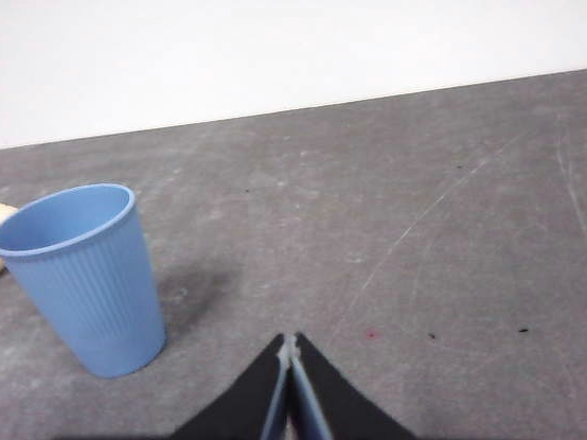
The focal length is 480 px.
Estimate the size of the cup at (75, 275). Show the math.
Physical size ≈ 12.1 cm
Edge pixels: (56, 193), (98, 376)
Apparent size = √((98 - 56)² + (376 - 193)²) = 188 px
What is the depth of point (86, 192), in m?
0.31
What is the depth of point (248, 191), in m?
0.52
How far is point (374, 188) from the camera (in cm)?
47.0
